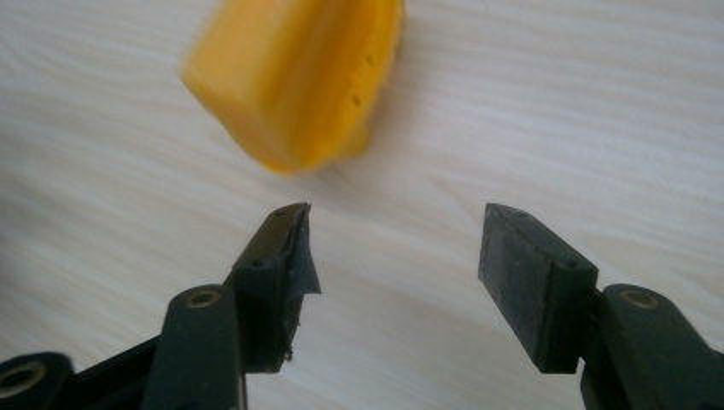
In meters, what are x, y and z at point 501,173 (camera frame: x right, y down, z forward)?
(0.081, -0.018, 0.215)

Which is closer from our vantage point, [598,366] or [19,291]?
[598,366]

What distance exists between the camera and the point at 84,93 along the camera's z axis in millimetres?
289

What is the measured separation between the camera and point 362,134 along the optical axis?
0.740 ft

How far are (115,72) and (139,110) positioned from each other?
38mm

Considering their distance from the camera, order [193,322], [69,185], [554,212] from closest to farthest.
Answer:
1. [193,322]
2. [554,212]
3. [69,185]

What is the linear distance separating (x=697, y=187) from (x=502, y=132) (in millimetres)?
101

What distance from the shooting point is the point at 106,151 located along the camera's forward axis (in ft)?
0.927

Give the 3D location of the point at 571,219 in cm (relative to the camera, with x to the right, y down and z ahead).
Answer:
(11.7, 0.8, 20.6)

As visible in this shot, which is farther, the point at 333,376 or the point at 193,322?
the point at 333,376

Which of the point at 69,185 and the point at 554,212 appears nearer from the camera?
the point at 554,212

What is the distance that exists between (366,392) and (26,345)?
282 mm

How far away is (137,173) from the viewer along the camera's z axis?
0.275m

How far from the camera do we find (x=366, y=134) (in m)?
0.228

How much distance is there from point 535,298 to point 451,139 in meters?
0.159

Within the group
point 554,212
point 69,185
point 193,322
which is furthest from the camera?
point 69,185

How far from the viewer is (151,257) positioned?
0.885ft

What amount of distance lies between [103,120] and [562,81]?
322 mm

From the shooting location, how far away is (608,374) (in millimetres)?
63

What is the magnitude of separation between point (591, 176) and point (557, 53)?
7.2 centimetres

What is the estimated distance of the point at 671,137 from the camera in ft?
0.638

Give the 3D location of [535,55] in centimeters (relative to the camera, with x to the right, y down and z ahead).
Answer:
(10.0, -8.6, 21.2)

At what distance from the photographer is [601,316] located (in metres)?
0.066
